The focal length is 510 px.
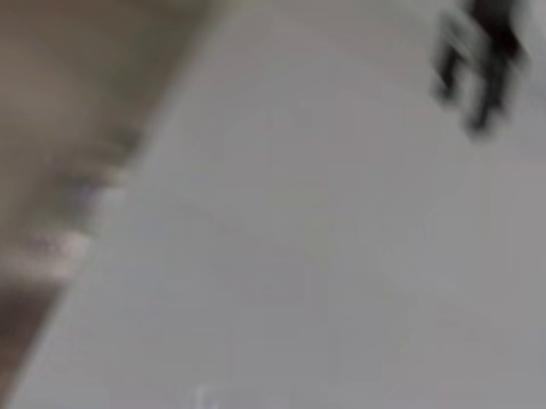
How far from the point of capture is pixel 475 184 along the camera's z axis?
0.452m

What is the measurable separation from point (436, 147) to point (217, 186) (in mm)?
211

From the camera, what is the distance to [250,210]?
34.0 centimetres

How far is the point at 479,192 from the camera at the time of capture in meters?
0.450

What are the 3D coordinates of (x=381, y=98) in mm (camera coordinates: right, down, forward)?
(87, -91, 437)

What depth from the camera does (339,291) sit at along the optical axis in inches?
13.87

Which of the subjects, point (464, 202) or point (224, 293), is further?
point (464, 202)

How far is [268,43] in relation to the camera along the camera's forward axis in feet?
1.299

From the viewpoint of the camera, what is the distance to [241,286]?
1.050 feet

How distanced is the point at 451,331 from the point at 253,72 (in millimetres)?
241

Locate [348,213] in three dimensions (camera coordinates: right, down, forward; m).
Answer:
(0.051, 0.006, 0.378)

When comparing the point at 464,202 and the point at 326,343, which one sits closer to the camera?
the point at 326,343

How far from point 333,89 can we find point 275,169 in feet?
0.318

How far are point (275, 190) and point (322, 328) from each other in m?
0.097

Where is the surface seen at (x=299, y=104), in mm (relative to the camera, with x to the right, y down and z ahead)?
(15, -77, 391)

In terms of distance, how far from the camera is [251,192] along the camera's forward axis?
0.344 metres

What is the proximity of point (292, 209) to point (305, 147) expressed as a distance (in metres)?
0.052

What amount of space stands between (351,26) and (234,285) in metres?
0.259

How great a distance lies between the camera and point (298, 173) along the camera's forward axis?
1.209 ft

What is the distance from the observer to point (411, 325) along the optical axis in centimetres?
37.1
